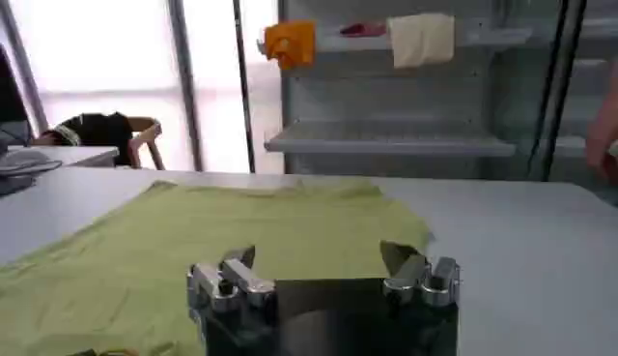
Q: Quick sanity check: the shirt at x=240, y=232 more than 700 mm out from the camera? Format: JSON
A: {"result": false}
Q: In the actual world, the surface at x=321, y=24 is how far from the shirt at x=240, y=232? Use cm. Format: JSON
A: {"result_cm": 126.8}
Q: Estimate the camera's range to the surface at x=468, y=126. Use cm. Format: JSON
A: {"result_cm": 135.6}
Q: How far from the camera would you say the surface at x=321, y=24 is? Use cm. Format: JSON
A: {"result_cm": 144.7}
